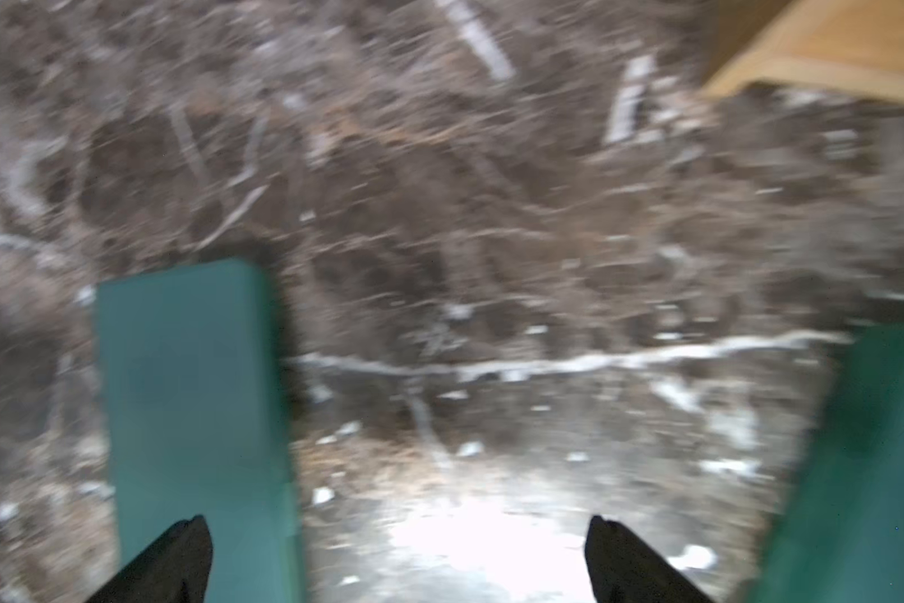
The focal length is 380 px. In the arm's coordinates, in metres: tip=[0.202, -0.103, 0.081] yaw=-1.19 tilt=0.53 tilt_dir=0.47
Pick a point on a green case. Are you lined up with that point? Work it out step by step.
Green case: at (187, 322)
Going straight down, the gripper lands at: (415, 458)
Offset right in the picture ≈ -0.090 m
Offset up in the picture ≈ 0.055 m
Picture right, in the arm's axes = (cos(yaw), sin(yaw)) = (cos(-1.19), sin(-1.19)) = (0.372, -0.928)
Picture up, in the arm's axes = (-sin(yaw), cos(yaw)) = (0.928, 0.372)
Move = offset right × picture right + offset up × picture up = -0.090 × (0.372, -0.928) + 0.055 × (0.928, 0.372) = (0.018, 0.104) m
Goal = tip + move = (0.202, -0.103) + (0.018, 0.104) = (0.220, 0.001) m
Length of the move = √(0.018² + 0.104²) = 0.106 m
Lined up (within 0.02 m)? 0.106 ≥ 0.02, so no
